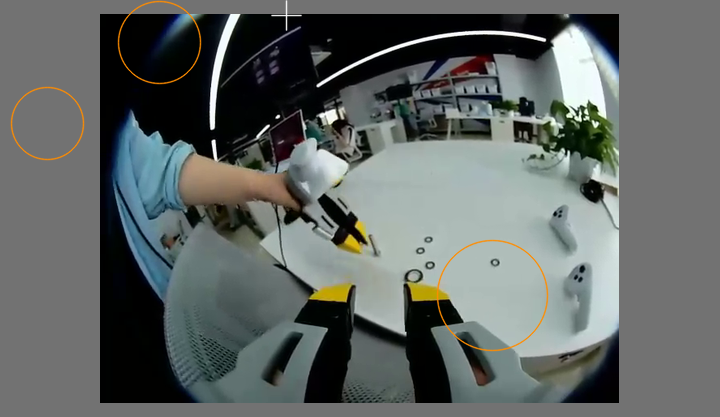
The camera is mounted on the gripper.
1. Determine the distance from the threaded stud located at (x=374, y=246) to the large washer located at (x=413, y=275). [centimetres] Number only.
10.8
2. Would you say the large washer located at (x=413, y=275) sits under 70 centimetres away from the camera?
yes
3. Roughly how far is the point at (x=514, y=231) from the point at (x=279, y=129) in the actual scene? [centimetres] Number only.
114.0
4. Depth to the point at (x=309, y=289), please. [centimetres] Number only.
36.0
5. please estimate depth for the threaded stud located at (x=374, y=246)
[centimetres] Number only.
37.1
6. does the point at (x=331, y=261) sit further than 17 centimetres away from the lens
yes
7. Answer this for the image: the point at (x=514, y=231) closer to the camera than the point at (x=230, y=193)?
no
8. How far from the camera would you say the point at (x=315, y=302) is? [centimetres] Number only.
8.1
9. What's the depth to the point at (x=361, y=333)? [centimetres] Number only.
23.4
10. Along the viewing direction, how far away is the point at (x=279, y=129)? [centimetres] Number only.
82.1
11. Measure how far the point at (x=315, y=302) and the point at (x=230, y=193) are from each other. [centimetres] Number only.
24.7
